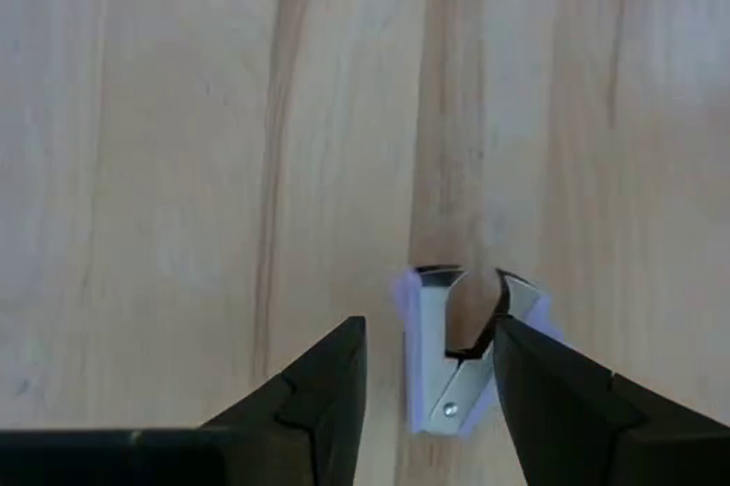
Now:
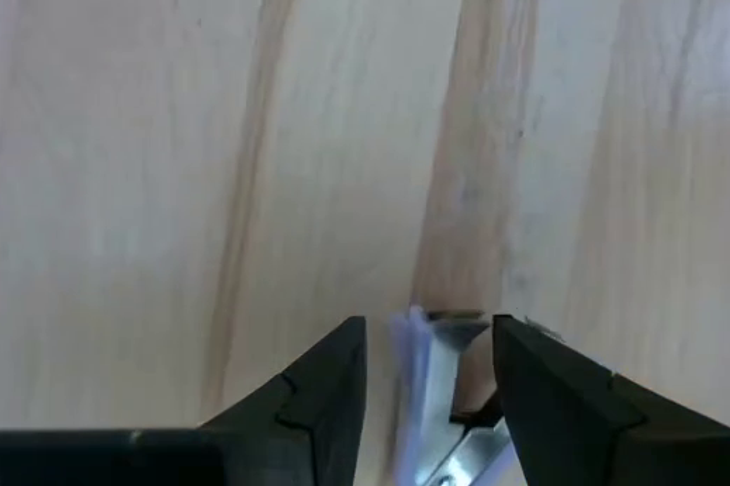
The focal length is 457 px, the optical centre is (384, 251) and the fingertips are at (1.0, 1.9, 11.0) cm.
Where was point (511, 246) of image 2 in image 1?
[485, 241]
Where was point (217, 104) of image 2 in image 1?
[242, 160]
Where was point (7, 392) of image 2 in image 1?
[112, 387]
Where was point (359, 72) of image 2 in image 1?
[347, 125]
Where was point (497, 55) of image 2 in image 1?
[454, 98]
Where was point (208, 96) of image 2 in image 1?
[236, 154]
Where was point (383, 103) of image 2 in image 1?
[368, 146]
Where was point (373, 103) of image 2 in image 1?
[360, 146]
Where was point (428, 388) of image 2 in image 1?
[423, 330]
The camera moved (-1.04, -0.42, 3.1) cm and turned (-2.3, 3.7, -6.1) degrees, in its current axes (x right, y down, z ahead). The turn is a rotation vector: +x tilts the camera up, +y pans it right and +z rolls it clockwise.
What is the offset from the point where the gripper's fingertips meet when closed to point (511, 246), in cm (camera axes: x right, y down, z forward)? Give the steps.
Match in image 1: (485, 241)
Lens distortion: small
With the camera's turn undone = (485, 241) rotated by (2.3, -3.7, 6.1) degrees = (456, 232)
Disparity in x = 456 − 511 = -55 px
Pixels from centre = 456 − 384 = 72 px
Depth = (focal length × move right − pixels from centre × move ahead) / disparity = (457 × (-1.04) − 72 × 3.1) / (-55) = (-475.28 − 223.2) / (-55) = -698.48 / (-55) = 12.7 cm
Right of the camera = (x − centre x) × depth / focal length = (511 − 384) × 12.7 / 457 = 3.5 cm
Down from the camera = (y − centre y) × depth / focal length = (246 − 251) × 12.7 / 457 = -0.1 cm
Offset = (right, down, depth) − fingertips = (3.5, -0.1, 12.7) − (1.0, 1.9, 11.0) = (2.5, -2.0, 1.7) cm
Would the fingertips close on that exact spot? no
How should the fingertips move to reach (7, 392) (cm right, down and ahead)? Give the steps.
Match in image 1: (112, 387)
Lens distortion: small
With the camera's turn undone = (112, 387) rotated by (2.3, -3.7, 6.1) degrees = (61, 341)
Disparity in x = 61 − 7 = 54 px
Pixels from centre = 61 − 384 = -323 px
Depth = (focal length × move right − pixels from centre × move ahead) / disparity = (457 × (-1.04) − (-323) × 3.1) / 54 = (-475.28 − (-1001.3)) / 54 = 526.02 / 54 = 9.7 cm
Right of the camera = (x − centre x) × depth / focal length = (7 − 384) × 9.7 / 457 = -8.0 cm
Down from the camera = (y − centre y) × depth / focal length = (392 − 251) × 9.7 / 457 = 3.0 cm
Offset = (right, down, depth) − fingertips = (-8.0, 3.0, 9.7) − (1.0, 1.9, 11.0) = (-9.0, 1.1, -1.3) cm
Would the fingertips close on that exact spot? no
